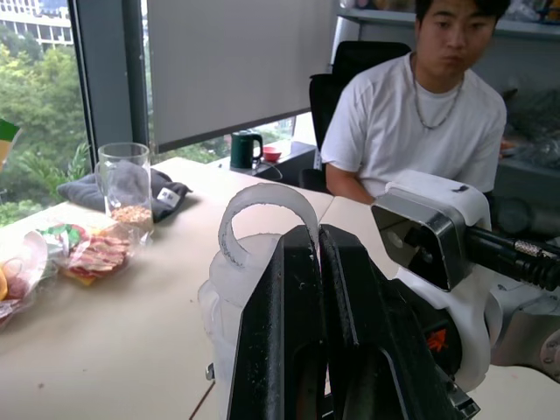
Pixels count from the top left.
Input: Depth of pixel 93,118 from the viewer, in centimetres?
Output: 72.5
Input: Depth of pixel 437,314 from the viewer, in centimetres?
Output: 15.5
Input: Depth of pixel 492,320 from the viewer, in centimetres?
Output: 16.5
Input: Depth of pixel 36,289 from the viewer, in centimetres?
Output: 34.0
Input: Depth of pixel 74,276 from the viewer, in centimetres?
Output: 38.2
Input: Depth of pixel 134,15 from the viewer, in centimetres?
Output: 67.2
